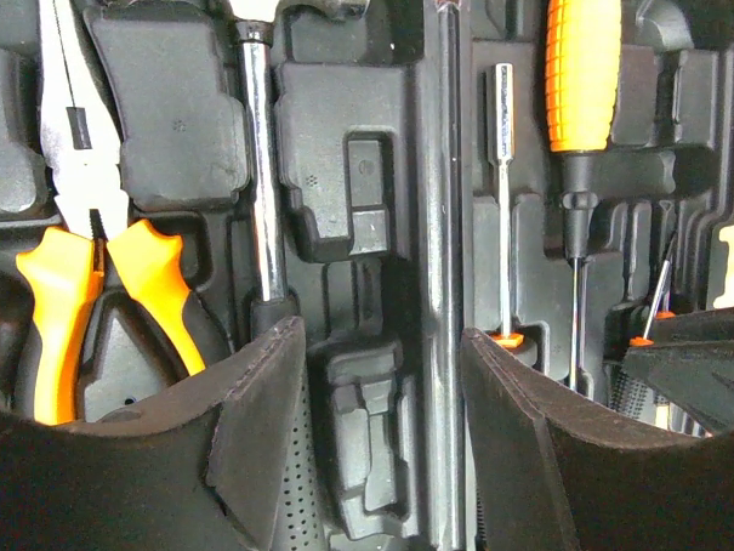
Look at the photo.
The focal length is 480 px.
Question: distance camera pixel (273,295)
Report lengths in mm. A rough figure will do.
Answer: 151 mm

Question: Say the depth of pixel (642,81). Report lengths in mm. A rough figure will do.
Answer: 193 mm

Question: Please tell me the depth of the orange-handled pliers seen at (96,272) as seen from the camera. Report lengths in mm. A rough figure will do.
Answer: 130 mm

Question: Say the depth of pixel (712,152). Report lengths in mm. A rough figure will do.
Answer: 210 mm

